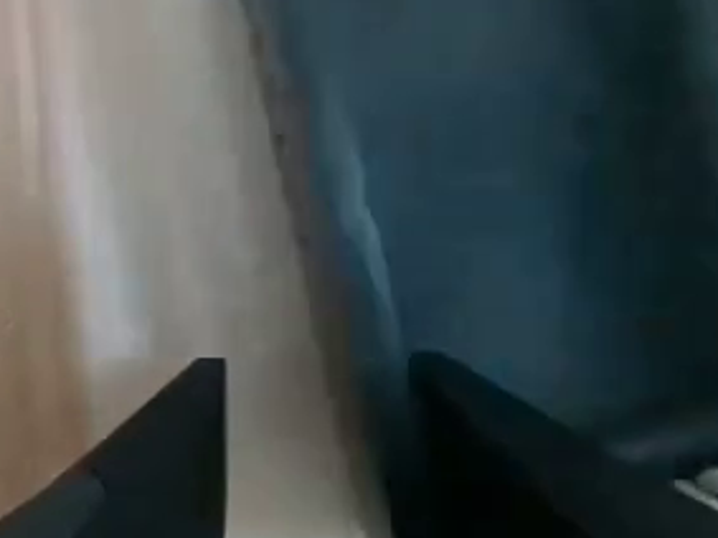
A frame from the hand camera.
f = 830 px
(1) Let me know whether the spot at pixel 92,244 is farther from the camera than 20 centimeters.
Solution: No
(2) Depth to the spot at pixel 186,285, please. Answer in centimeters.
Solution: Around 12.0 centimeters.
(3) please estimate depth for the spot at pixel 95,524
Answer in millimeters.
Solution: It's 61 millimeters away.
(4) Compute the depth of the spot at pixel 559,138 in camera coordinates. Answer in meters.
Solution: Somewhere near 0.136 meters.
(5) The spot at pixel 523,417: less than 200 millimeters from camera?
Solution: Yes
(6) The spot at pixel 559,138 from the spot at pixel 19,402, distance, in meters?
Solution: Estimated: 0.092 meters.
